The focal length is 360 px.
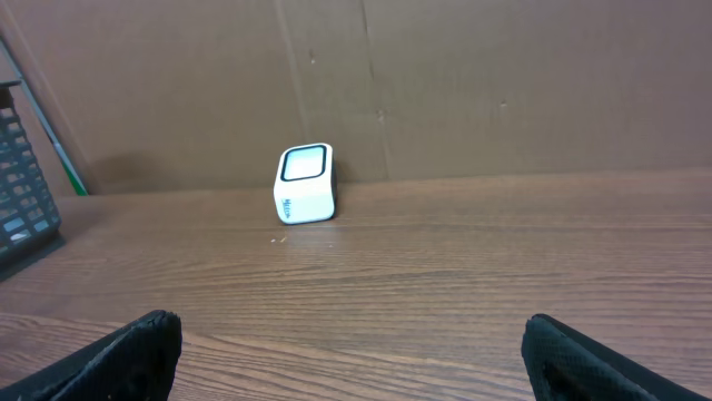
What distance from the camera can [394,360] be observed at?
0.30m

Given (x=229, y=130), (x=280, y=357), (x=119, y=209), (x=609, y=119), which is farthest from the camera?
(x=119, y=209)

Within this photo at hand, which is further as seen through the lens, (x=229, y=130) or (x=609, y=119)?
(x=229, y=130)

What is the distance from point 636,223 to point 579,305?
0.548 feet

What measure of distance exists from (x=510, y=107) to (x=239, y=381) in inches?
19.68

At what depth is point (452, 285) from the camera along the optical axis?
1.225ft

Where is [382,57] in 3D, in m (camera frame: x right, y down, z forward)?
(0.046, -0.220, 0.562)

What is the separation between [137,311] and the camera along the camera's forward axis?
0.43 meters

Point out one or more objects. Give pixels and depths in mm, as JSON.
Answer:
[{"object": "brown cardboard wall", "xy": [446, 77], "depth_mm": 546}, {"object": "scanner", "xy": [305, 183], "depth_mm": 544}]

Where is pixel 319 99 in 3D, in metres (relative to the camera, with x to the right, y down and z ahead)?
(-0.057, -0.172, 0.625)

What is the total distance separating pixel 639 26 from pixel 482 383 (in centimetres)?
47.8

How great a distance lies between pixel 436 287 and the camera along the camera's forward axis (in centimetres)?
37.4

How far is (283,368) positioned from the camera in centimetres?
31.8

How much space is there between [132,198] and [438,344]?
30.49 inches

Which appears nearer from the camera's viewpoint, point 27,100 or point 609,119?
point 609,119

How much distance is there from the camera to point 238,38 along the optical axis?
2.039 ft

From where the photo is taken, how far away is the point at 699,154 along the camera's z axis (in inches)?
19.35

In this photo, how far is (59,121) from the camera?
86.1cm
